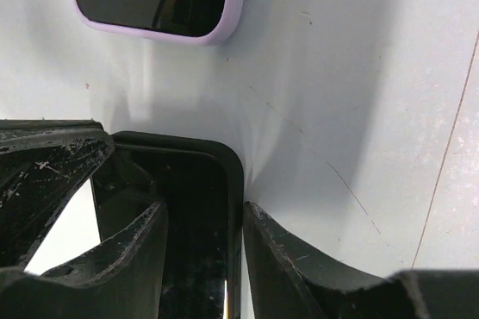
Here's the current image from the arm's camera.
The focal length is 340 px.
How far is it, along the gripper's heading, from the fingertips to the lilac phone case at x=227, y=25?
3.5 cm
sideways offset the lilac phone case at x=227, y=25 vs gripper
right by 1.0 cm
